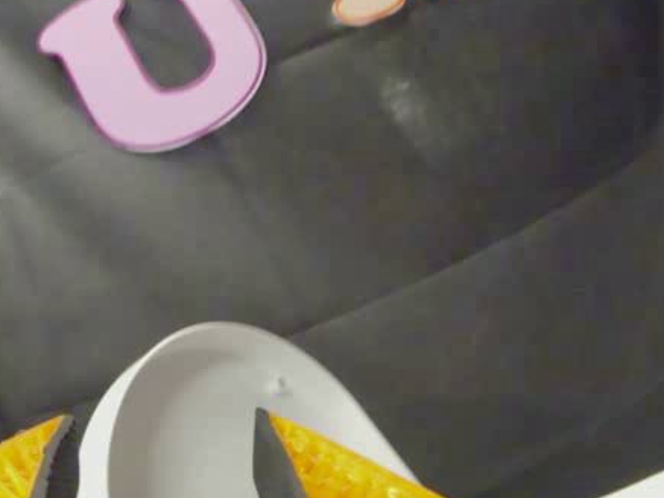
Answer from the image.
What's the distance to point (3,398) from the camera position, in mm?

Around 566 millimeters.

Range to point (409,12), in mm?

The camera is 646 millimeters from point (409,12).

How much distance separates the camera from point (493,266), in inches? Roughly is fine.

I'd estimate 27 inches.

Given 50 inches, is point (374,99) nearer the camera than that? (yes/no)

Yes

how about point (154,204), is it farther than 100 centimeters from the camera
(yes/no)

No

